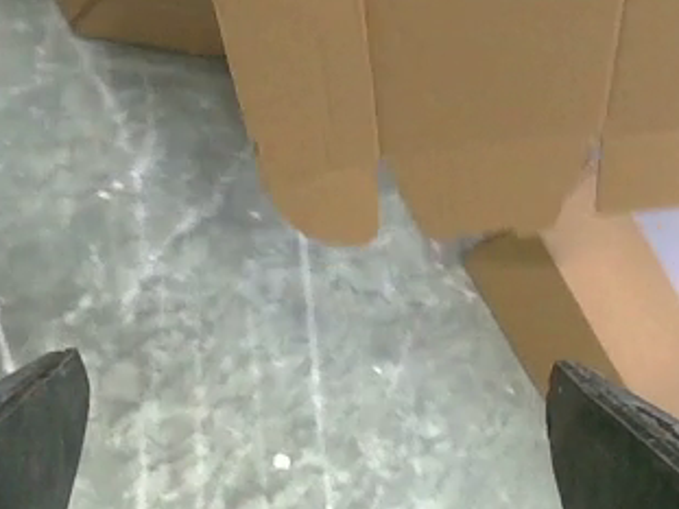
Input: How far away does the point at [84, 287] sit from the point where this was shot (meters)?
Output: Looks like 0.352 m.
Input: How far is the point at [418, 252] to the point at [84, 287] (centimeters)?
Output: Close to 25.6 cm.
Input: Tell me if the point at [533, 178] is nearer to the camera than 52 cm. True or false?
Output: true
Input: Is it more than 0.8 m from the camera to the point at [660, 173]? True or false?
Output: false
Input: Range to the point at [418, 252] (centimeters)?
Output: 55.5 cm.
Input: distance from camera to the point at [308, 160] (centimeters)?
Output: Roughly 30.9 cm.
